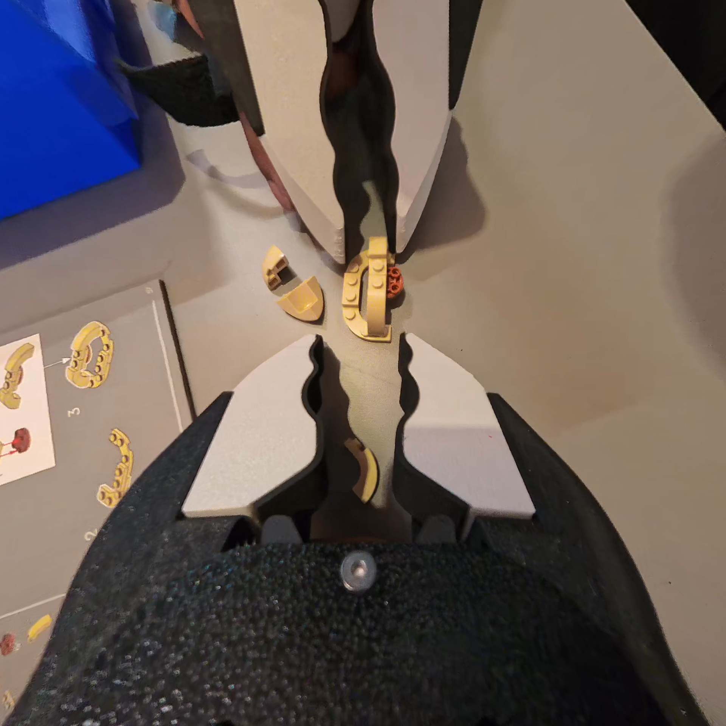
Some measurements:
**How far does the camera sit from the table near (550, 275)? Answer in centimeters. Answer in JSON.**
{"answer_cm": 14.8}

**Find the depth of the point at (500, 574). Answer in centimeters. Answer in JSON.**
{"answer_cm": 4.9}

**farther from camera: the point at (131, 265) or the point at (535, 365)? Answer in JSON.**
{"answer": "point at (131, 265)"}

**How far is the point at (697, 101) from where the picture was taken? Answer in centimeters. Answer in JSON.**
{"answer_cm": 16.1}

**Determine whether the point at (650, 286) is positioned at a distance of less than 7 centimeters from the camera. Answer in JSON.**
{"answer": false}

**Give the depth of the point at (239, 266) relative to the camera. Answer in centimeters. Answer in JSON.**
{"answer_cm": 15.9}

